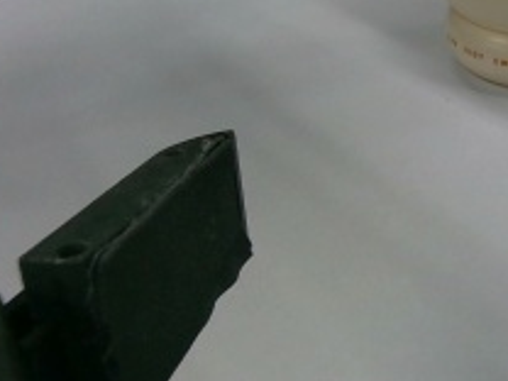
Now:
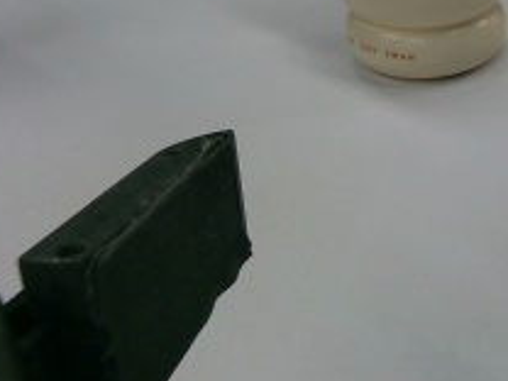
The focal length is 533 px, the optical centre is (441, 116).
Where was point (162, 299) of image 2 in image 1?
on the gripper
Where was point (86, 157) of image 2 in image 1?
hidden
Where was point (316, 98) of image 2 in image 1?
[415, 107]
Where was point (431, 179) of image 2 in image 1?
out of view
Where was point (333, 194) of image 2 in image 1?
[442, 232]
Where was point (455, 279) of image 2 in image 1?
out of view
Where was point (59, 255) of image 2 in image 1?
on the gripper
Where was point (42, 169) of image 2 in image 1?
hidden
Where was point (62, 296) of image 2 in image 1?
on the gripper
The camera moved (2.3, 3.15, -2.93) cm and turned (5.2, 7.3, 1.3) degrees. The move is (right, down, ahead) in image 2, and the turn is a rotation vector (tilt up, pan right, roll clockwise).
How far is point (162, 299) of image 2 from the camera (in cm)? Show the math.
In image 1: it moves with the camera, so can't triangulate
Depth ≈ 6.8 cm
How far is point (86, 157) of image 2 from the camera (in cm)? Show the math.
In image 1: hidden, so can't triangulate
Depth ≈ 26.4 cm
